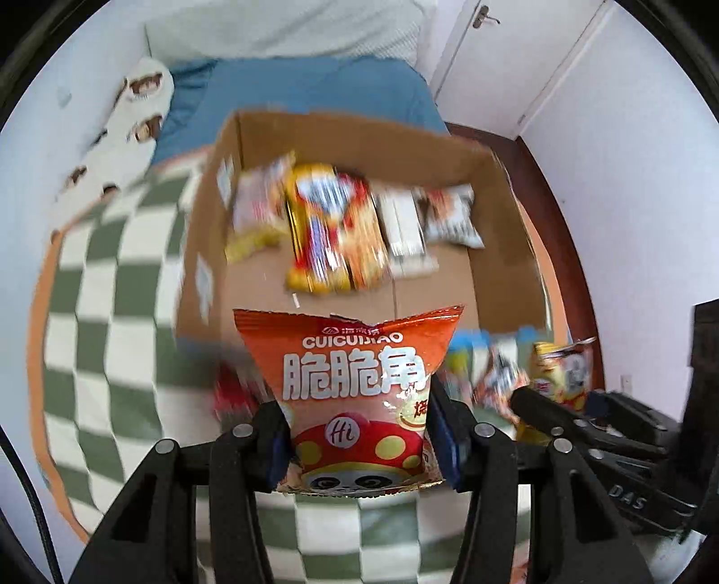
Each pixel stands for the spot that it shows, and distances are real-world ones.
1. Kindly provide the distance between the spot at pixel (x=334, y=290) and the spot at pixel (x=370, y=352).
21.5 cm
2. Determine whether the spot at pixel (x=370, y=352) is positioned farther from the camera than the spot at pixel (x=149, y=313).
no
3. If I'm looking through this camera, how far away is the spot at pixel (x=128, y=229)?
26.4 cm
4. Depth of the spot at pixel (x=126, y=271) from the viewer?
25.4 cm
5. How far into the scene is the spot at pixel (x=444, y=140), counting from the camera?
29.0 cm
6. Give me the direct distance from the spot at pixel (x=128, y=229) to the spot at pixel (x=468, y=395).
51.3 cm
